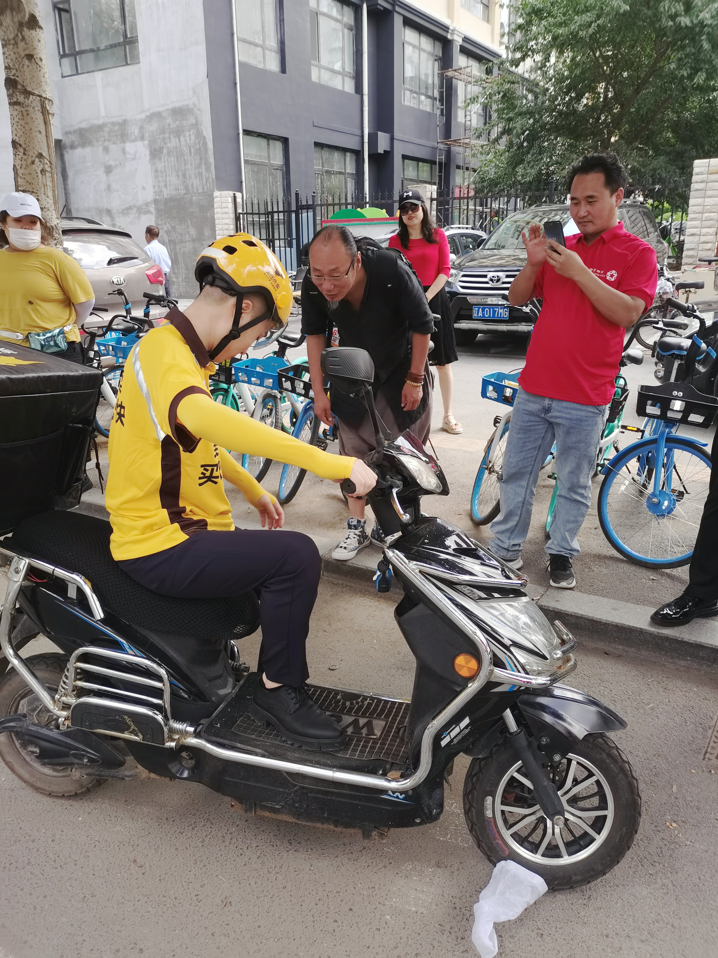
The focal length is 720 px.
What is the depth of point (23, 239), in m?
3.104
